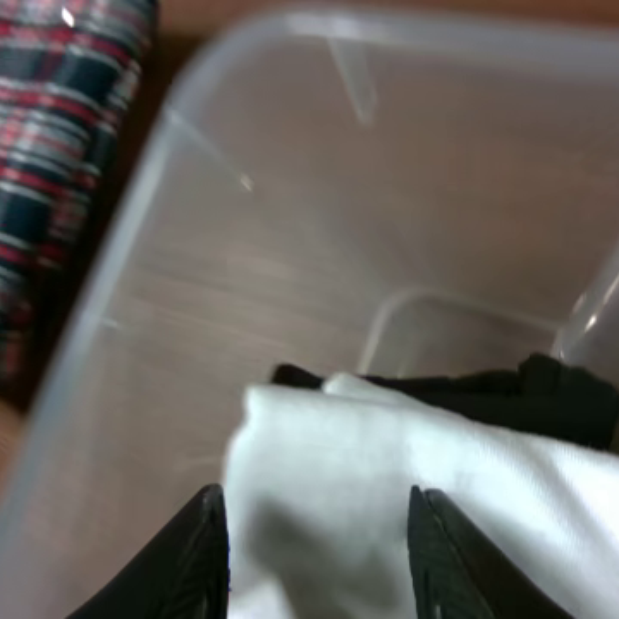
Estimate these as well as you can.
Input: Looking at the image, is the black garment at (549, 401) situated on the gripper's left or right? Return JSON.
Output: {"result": "right"}
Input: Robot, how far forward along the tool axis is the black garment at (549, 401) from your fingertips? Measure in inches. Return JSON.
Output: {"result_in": 1.8}
